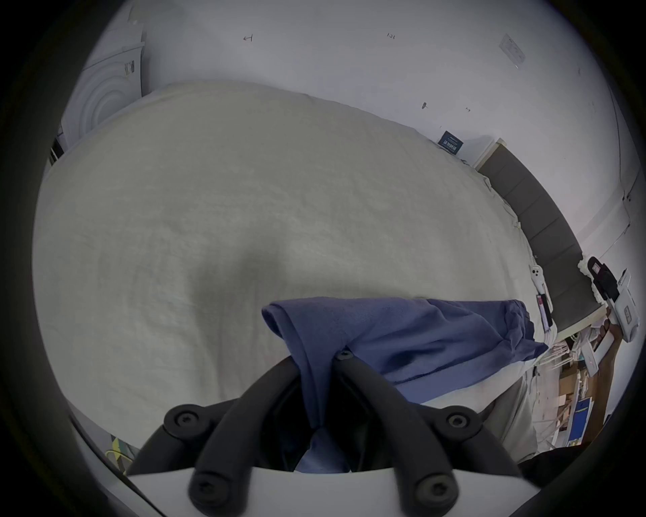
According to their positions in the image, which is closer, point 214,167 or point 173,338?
point 173,338

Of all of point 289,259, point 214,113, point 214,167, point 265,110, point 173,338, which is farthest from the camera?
point 265,110

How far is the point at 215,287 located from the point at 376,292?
0.614 ft

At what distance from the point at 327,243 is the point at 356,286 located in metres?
0.066

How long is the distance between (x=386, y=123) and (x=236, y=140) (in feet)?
2.490

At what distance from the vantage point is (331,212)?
27.5cm

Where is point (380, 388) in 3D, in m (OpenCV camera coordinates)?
(0.023, 0.052, 0.063)

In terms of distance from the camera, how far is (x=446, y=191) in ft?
1.580

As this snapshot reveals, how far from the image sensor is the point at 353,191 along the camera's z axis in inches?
12.47

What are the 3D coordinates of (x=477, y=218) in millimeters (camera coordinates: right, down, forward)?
(501, -130, 478)

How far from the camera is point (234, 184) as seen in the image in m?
0.247

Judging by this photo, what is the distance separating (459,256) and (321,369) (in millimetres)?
388

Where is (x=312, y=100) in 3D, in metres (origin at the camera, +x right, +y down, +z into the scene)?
(-0.044, -0.652, 0.609)

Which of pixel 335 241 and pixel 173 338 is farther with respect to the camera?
pixel 335 241

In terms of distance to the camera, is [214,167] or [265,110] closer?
[214,167]

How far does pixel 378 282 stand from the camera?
0.791 ft

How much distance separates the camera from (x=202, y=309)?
6.33 inches

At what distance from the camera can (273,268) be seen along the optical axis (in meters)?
0.206

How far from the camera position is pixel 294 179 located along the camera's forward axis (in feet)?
0.941

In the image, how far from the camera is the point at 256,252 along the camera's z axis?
20.9 cm

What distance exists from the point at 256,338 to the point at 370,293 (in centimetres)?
14.2

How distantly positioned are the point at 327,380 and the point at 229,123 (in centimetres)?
50.2

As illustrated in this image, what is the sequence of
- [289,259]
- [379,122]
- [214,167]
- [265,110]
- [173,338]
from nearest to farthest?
[173,338], [289,259], [214,167], [265,110], [379,122]
